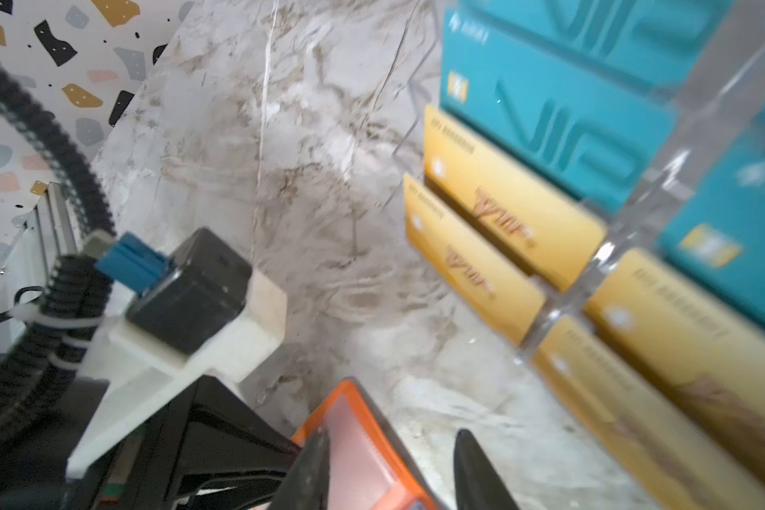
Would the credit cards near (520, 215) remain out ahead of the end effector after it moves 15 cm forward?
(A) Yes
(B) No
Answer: (B) No
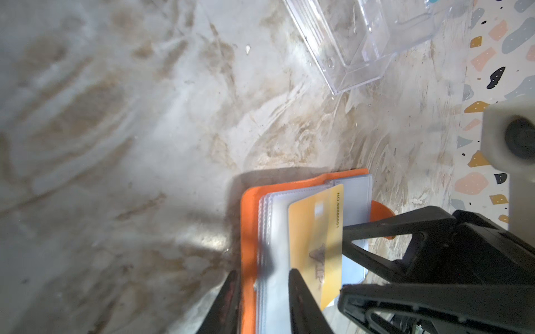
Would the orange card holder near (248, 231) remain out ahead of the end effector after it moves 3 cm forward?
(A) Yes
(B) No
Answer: (B) No
